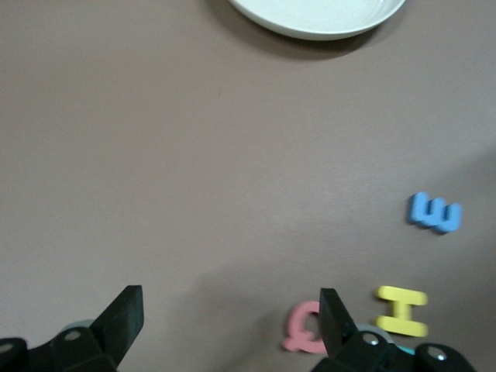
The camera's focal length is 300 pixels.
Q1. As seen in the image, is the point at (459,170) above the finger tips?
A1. Yes.

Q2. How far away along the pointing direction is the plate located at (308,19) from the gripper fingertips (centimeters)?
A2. Approx. 14.0 centimeters.

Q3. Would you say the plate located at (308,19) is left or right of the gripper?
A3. Right, I think.

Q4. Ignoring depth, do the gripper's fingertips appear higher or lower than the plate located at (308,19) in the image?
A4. The gripper's fingertips are lower in the image.

